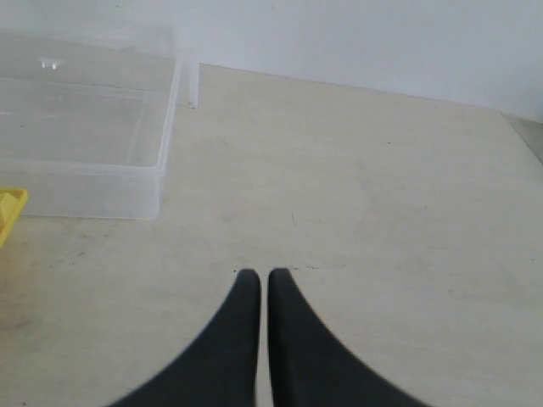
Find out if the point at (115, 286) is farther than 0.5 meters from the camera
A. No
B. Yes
A
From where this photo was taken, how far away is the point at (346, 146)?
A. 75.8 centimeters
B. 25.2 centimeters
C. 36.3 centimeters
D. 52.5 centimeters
D
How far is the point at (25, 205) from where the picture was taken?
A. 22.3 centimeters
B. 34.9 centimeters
B
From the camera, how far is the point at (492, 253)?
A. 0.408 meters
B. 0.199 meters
A
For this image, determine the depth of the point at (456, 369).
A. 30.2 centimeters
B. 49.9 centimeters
A
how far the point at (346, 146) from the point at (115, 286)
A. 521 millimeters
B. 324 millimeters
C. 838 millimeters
B
